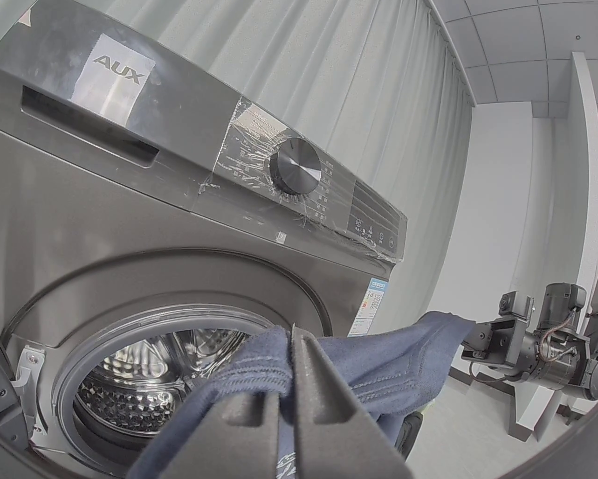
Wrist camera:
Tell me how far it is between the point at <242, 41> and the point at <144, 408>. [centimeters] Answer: Somewhere around 111.0 centimeters.
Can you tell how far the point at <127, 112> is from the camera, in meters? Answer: I'd say 0.137 meters.
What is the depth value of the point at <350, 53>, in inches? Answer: It's 38.0 inches away.
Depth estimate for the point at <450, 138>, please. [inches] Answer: The depth is 74.2 inches.
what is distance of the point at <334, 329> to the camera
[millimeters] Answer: It's 372 millimeters away.
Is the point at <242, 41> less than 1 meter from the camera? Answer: Yep
